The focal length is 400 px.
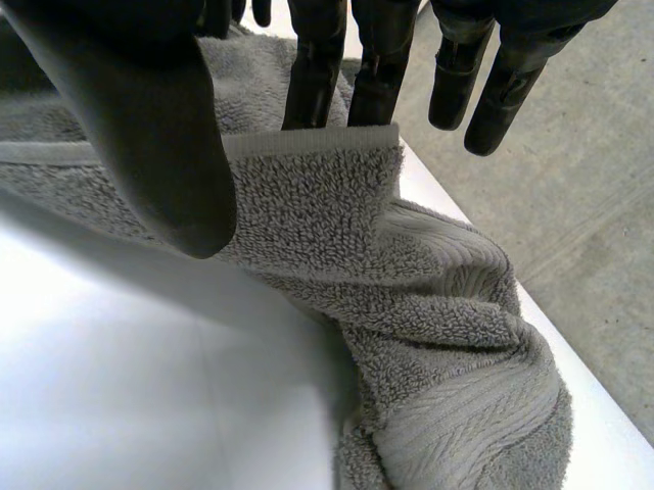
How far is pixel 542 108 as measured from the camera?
63.3 cm

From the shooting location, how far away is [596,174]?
562mm

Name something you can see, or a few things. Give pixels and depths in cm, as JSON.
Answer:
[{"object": "floor", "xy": [572, 204], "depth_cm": 57.9}]

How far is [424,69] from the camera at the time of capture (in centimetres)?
82.6

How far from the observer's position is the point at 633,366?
1.628ft

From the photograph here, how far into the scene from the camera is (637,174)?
0.527 meters

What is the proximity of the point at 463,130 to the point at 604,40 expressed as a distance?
0.234 meters

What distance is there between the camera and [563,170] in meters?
0.594

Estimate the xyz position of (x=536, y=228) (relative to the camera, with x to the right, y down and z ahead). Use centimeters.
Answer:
(32.4, -2.1, 60.9)

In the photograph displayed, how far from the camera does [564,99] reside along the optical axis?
2.005 feet

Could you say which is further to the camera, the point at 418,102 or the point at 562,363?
the point at 418,102

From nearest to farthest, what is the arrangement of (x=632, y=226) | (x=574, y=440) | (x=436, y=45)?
1. (x=574, y=440)
2. (x=632, y=226)
3. (x=436, y=45)

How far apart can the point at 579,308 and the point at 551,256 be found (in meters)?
0.082

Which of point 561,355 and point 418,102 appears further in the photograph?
point 418,102

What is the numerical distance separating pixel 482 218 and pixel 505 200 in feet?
0.152

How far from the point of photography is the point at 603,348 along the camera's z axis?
52.1cm

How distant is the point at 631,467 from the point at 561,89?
51.4 centimetres

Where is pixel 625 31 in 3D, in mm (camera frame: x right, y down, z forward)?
(429, -299, 567)
